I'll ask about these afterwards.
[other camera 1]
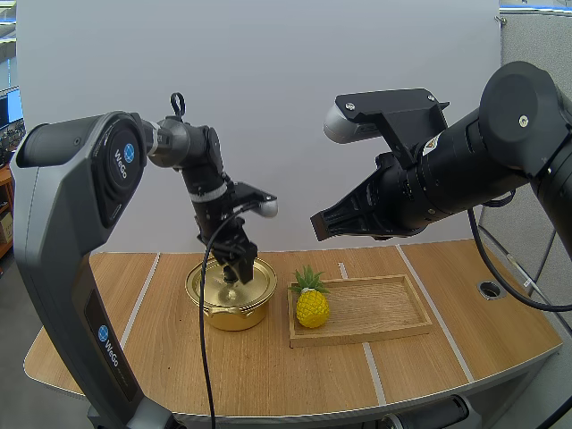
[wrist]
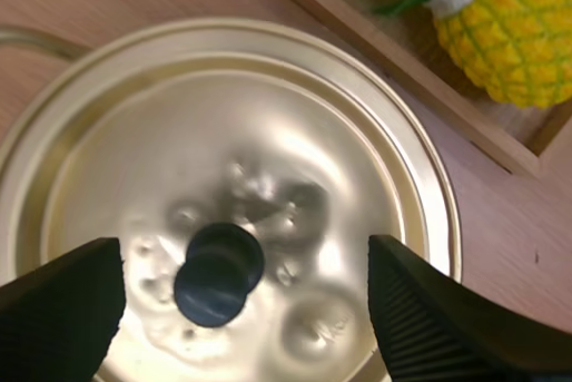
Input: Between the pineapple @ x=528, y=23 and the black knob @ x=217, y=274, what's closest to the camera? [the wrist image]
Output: black knob
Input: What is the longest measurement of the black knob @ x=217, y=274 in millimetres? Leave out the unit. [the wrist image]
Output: 33
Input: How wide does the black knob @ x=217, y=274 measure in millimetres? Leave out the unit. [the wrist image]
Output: 22
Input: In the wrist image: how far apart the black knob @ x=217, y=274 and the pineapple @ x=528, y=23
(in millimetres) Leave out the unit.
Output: 141
